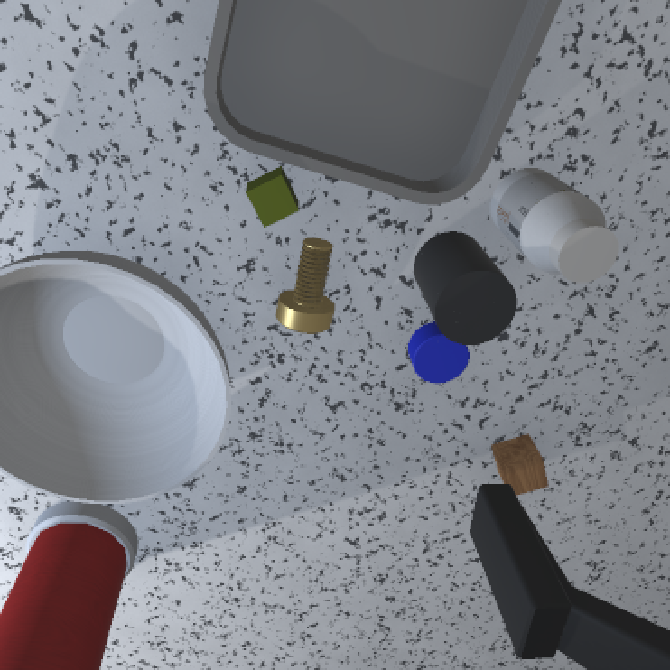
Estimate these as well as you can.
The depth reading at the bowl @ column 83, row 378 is 43.6 cm.
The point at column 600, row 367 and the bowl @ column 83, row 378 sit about 38.2 cm from each other.
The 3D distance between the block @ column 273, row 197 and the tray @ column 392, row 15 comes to 11.7 cm.
